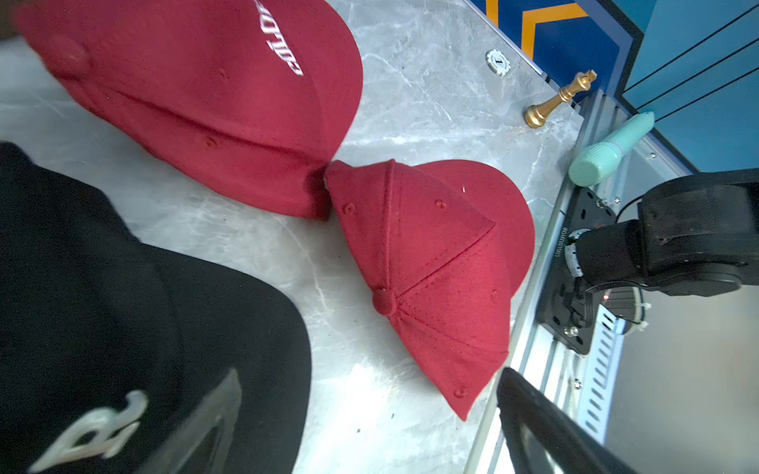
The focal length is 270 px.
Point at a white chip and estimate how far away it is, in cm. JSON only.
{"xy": [497, 61], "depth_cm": 37.7}
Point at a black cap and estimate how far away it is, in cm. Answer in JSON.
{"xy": [143, 328], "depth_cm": 16.3}
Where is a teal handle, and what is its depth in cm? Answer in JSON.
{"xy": [608, 147], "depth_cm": 34.4}
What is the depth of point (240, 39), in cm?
17.7
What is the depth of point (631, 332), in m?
0.33
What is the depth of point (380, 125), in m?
0.29
